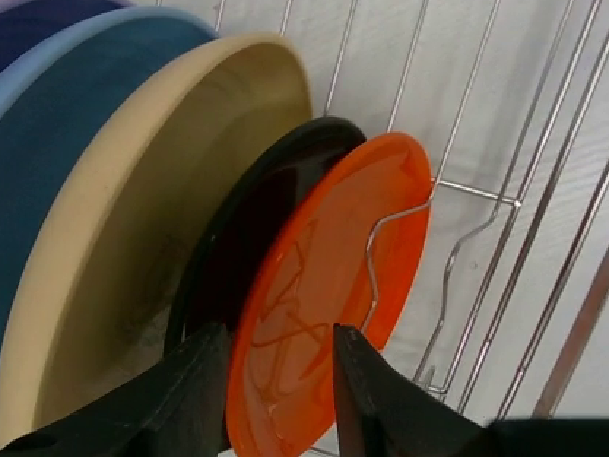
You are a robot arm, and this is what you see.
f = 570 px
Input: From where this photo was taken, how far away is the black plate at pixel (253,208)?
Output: 18.0 cm
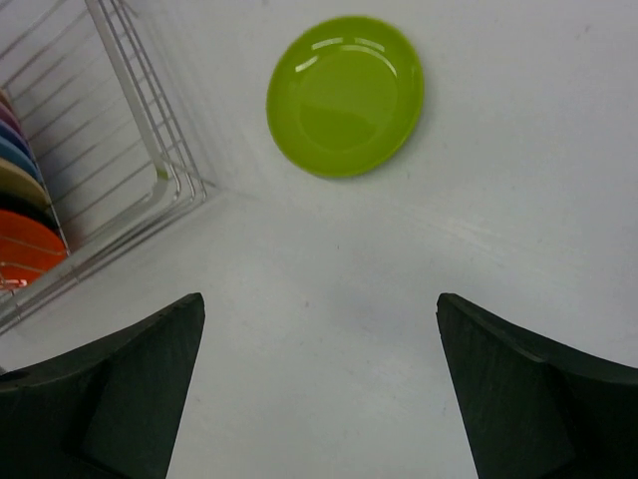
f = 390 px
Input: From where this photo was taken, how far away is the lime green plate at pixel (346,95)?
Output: 36.8 cm
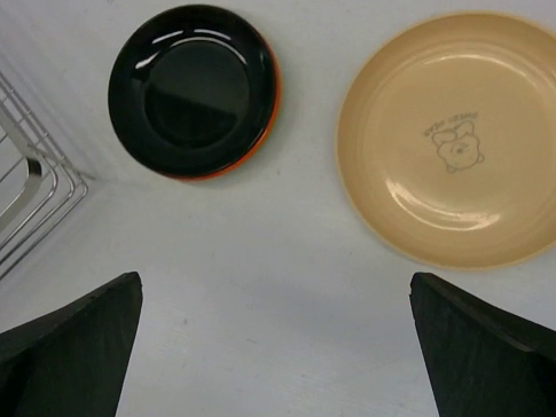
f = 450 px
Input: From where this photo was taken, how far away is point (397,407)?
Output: 36.0 cm
